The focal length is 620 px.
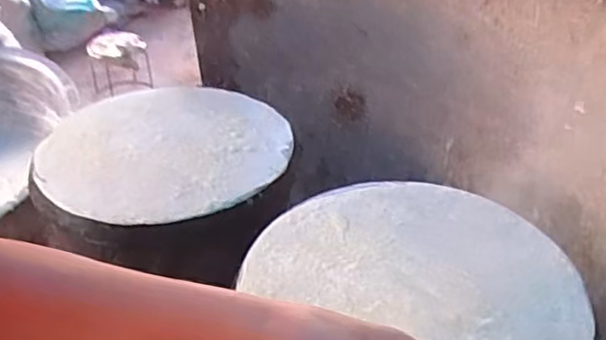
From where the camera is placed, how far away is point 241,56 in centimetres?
136.0

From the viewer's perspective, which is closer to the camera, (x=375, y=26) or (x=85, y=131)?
(x=85, y=131)

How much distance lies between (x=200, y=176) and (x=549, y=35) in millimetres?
664

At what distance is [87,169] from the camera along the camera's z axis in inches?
34.59

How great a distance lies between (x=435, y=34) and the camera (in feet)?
4.187

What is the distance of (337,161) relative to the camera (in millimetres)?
1496

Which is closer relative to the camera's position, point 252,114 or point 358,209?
point 358,209

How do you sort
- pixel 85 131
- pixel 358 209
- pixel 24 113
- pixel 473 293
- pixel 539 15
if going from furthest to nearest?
pixel 24 113 > pixel 539 15 > pixel 85 131 > pixel 358 209 > pixel 473 293

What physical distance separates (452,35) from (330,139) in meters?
0.384

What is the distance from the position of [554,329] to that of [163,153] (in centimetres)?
56.4

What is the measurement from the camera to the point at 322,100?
1443 mm

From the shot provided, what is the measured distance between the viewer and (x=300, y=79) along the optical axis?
142.1cm

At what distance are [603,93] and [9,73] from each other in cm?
116.1

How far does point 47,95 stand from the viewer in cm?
128.8

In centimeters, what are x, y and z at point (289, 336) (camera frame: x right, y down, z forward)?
(-0.7, 8.9, 33.2)

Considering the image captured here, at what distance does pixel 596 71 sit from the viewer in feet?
3.426

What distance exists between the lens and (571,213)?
1.172 m

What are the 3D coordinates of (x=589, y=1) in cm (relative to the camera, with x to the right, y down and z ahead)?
(45.8, -26.9, 99.8)

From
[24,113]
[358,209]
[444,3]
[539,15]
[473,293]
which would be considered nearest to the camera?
[473,293]

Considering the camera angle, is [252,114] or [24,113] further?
[24,113]

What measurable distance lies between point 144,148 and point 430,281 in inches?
18.55

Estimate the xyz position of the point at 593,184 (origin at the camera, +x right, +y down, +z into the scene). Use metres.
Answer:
(0.520, 0.027, 1.111)

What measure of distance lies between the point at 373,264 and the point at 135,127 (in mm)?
473
